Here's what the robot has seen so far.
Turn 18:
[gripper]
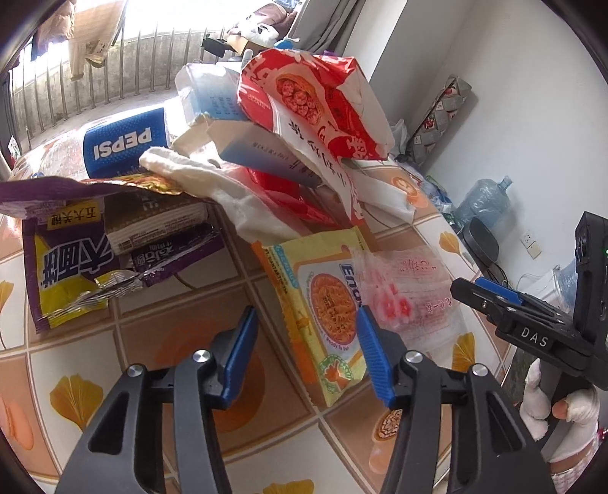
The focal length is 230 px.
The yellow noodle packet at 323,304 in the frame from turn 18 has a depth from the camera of 13.0 centimeters.
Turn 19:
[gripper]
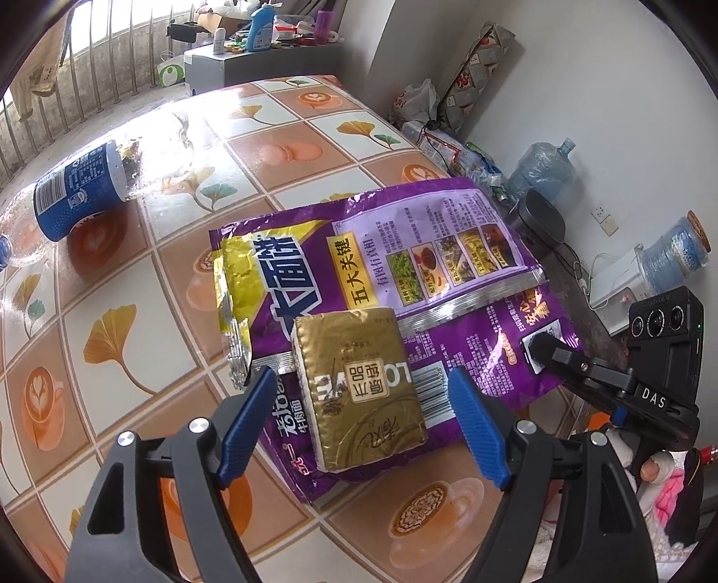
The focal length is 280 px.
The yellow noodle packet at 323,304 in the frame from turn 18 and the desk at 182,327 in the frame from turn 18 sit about 8.9 centimeters from each other.
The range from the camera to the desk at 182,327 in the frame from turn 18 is 12.8 centimeters.
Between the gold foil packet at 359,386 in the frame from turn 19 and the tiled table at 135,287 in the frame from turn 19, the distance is 16.0 centimeters.
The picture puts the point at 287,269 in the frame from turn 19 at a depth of 16.2 centimeters.
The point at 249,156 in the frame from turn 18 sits 13.4 centimeters from the camera.
